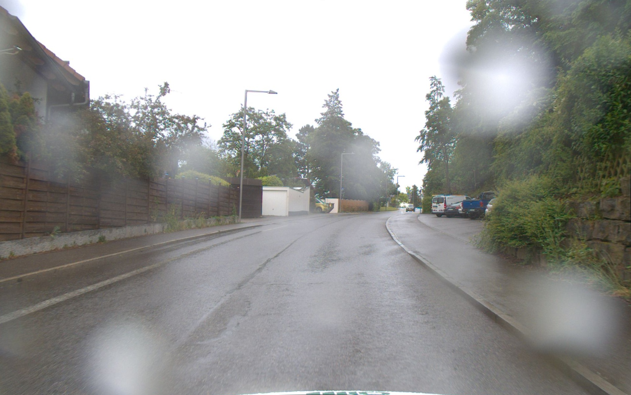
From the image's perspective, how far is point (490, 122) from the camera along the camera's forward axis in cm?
5682

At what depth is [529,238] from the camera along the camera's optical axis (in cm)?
1214

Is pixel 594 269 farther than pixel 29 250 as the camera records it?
No

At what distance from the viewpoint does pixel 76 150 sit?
549 inches

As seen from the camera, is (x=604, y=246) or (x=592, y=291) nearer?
(x=592, y=291)

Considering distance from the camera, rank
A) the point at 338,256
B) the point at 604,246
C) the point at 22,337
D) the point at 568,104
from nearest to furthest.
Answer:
the point at 22,337
the point at 604,246
the point at 568,104
the point at 338,256

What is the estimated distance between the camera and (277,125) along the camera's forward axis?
75945mm

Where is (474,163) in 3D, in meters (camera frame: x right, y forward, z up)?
(17.84, 61.48, 3.39)

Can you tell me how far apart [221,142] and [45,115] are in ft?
200

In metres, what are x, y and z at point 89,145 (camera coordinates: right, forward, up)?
(-6.95, 15.97, 1.38)

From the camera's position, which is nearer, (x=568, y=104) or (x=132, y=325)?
(x=132, y=325)

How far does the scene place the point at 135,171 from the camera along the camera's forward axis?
15350 mm

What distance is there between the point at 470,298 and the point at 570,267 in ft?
8.97

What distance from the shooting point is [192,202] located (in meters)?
24.6

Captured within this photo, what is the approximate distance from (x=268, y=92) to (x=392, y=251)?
1954 centimetres

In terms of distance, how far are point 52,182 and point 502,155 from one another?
41.6 feet

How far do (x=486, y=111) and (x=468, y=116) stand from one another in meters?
8.49

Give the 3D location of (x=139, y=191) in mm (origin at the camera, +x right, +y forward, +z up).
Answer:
(-6356, 18596, 100)

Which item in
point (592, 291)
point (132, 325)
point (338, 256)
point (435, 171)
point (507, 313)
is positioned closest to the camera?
point (132, 325)

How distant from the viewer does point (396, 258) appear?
14101 millimetres

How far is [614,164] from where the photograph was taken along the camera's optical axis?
1036cm

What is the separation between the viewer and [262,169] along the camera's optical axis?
65281 millimetres

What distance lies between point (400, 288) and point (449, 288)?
2.78 feet
